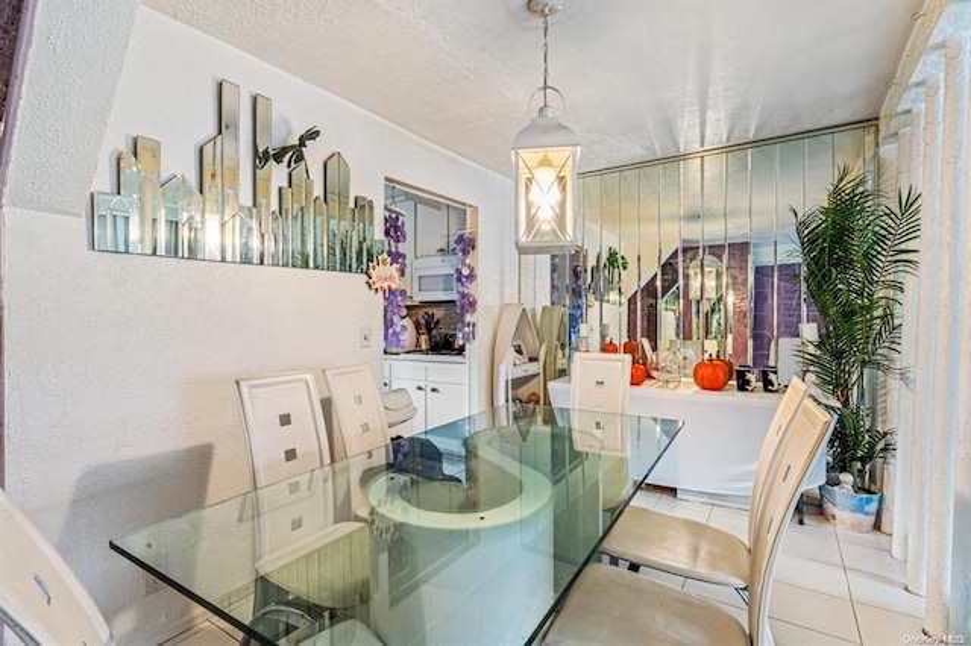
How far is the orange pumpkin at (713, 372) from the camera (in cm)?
332.7
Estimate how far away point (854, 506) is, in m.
2.768
